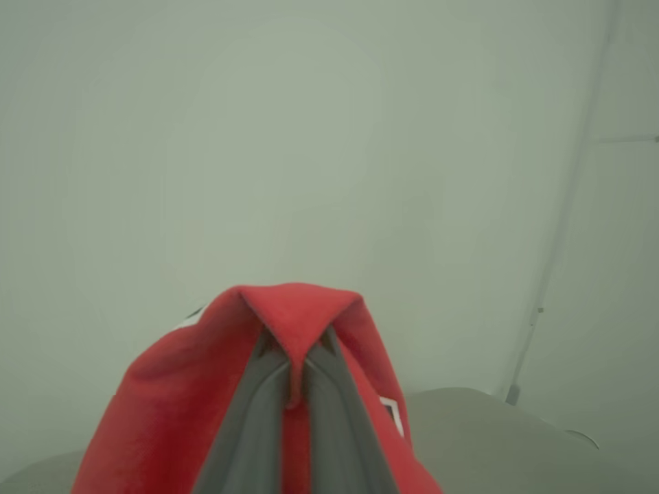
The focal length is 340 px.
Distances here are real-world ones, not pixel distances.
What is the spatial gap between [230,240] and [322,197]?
182 mm

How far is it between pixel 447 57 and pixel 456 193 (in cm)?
26.7

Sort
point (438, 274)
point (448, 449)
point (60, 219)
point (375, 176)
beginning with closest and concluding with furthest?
point (60, 219)
point (448, 449)
point (375, 176)
point (438, 274)

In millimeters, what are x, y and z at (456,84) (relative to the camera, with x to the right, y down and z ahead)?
(240, -310, 681)

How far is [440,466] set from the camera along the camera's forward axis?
0.489 metres

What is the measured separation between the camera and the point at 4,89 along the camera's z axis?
14.94 inches

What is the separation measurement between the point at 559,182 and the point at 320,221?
0.684 meters

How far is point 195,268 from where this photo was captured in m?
0.555

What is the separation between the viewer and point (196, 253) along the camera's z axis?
0.551 m

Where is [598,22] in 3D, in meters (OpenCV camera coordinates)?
(0.619, -0.516, 0.825)

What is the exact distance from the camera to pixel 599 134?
871 millimetres

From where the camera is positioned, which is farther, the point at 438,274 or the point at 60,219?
the point at 438,274

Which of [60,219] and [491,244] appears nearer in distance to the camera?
[60,219]

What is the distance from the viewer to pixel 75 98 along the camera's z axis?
0.422 meters

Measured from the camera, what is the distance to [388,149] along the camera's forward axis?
65.2 cm

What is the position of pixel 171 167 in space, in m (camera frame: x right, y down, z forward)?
(-0.247, -0.121, 0.504)

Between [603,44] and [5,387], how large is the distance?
1.351 meters

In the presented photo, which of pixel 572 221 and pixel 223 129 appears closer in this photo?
pixel 223 129

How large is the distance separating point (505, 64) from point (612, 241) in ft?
1.657

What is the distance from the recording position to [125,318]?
0.526 m

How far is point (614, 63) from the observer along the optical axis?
2.733 ft

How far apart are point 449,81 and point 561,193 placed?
0.482 m

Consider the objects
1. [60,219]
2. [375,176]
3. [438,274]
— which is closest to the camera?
[60,219]
